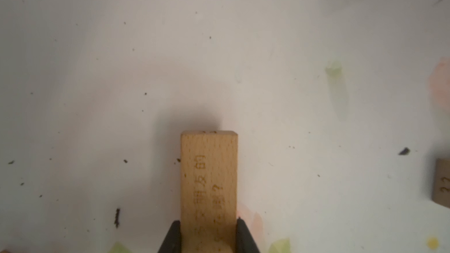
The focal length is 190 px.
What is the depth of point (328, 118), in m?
0.108
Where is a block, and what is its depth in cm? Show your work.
Position in the image: (209, 148)
Edges: (180, 215), (236, 216)
Size in the image = sqrt((236 - 180)**2 + (216 - 215)**2) = 56 px
Actual size ~ 2.4 cm
Depth = focal length * actual size / size in the image = 190 * 2.4 / 56 = 8.1 cm
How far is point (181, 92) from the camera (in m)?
0.102
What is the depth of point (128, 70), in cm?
10.0
